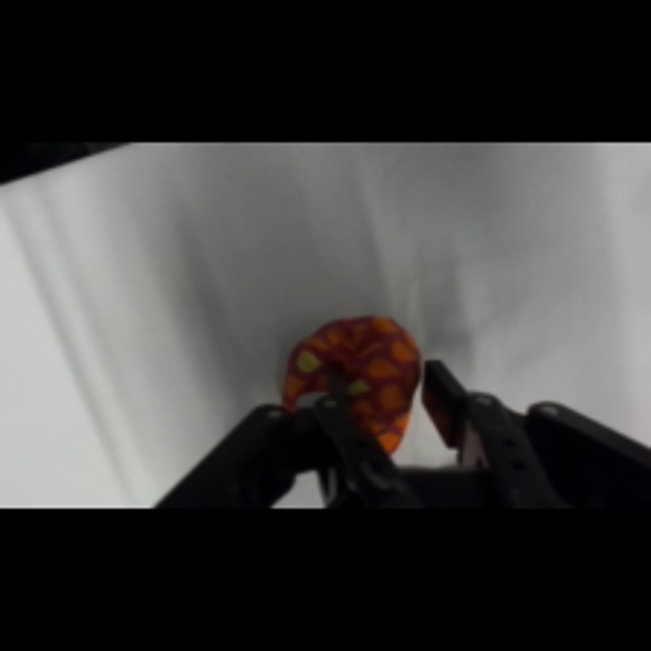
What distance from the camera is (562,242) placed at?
0.601ft

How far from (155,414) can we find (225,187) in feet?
0.39

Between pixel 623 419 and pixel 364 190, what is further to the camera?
pixel 623 419

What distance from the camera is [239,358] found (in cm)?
18.0

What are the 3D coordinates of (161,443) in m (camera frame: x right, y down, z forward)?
(-0.087, 0.059, 0.184)

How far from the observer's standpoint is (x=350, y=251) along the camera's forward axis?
0.18 m

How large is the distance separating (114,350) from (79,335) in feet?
0.06

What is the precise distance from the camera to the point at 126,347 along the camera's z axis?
175 mm

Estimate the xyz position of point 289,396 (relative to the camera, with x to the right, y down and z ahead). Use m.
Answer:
(-0.016, 0.029, 0.153)

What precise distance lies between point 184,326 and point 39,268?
71mm

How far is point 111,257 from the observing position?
0.17 meters

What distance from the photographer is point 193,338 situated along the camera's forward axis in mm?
177

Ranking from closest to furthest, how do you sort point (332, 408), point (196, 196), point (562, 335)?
1. point (332, 408)
2. point (196, 196)
3. point (562, 335)

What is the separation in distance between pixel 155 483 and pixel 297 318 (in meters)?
0.12

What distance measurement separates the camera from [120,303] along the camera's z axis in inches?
6.76

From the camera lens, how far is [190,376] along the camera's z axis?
18.0cm

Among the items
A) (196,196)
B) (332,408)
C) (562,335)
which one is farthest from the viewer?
(562,335)

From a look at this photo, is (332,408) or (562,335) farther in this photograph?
(562,335)

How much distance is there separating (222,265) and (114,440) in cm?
10.7

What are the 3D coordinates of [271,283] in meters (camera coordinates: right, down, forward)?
(-0.027, -0.023, 0.176)

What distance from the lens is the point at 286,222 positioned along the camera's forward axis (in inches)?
6.76

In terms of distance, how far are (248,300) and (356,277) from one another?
5.5cm

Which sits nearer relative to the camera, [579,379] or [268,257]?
[268,257]
